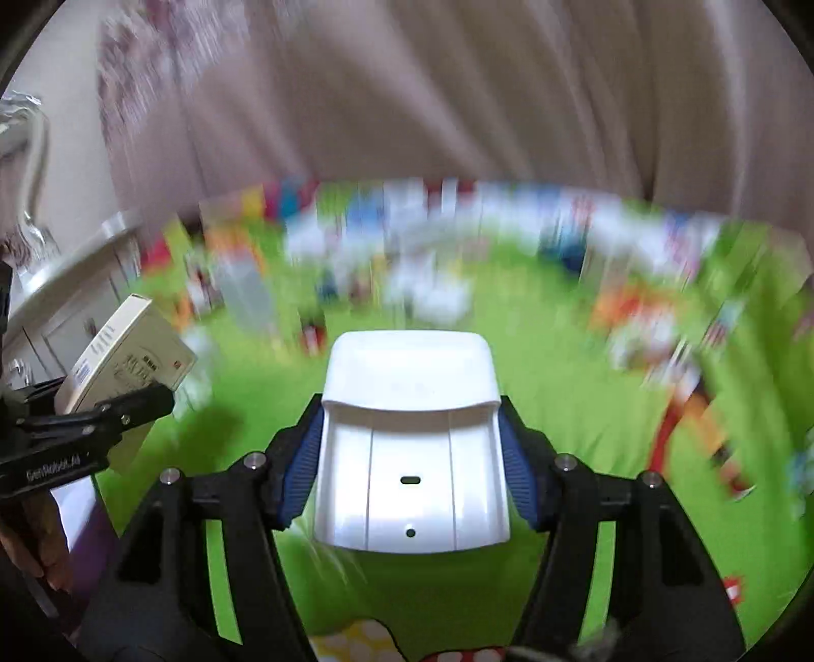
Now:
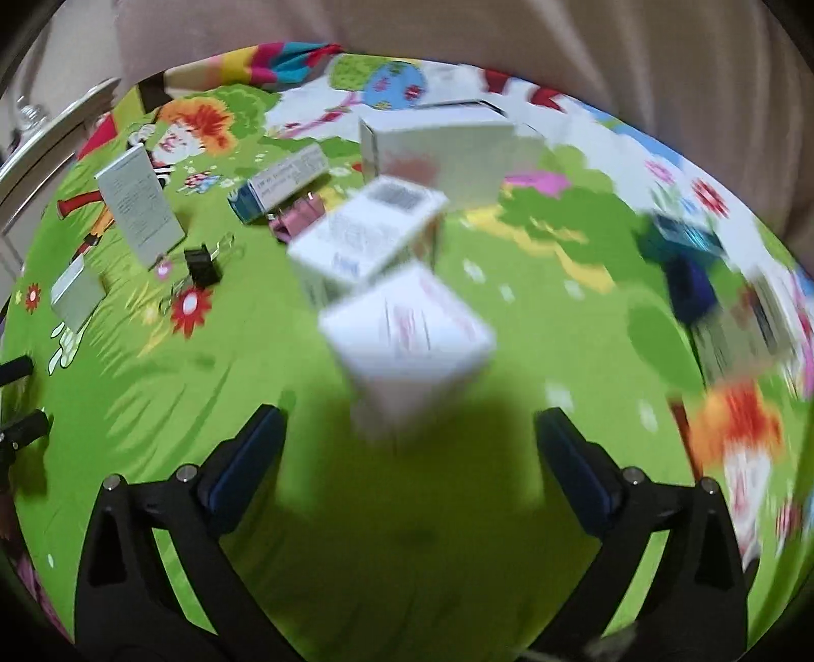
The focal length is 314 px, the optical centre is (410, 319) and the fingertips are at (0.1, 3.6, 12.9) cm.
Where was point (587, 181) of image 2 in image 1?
[504, 232]
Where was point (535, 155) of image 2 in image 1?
[469, 227]
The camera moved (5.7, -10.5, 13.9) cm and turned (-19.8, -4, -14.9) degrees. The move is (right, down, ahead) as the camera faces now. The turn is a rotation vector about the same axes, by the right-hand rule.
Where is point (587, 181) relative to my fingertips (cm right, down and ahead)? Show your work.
In image 1: (504, 232)
Lens distortion: too large to triangulate
Estimated depth ~ 22.7 cm
Right of the camera ~ 15.8 cm
Down from the camera ~ -12.3 cm
From the fingertips = (right, down, depth) - fingertips = (15.8, -12.3, 22.7) - (0.1, 3.6, 12.9) = (15.7, -15.9, 9.8) cm
Between the fingers? no
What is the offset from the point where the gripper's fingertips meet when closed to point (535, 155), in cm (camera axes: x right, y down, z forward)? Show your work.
In image 1: (469, 227)
Lens distortion: too large to triangulate
Estimated depth ~ 21.5 cm
Right of the camera ~ 10.2 cm
Down from the camera ~ -13.3 cm
From the fingertips = (right, down, depth) - fingertips = (10.2, -13.3, 21.5) - (0.1, 3.6, 12.9) = (10.1, -16.9, 8.6) cm
Between the fingers? no
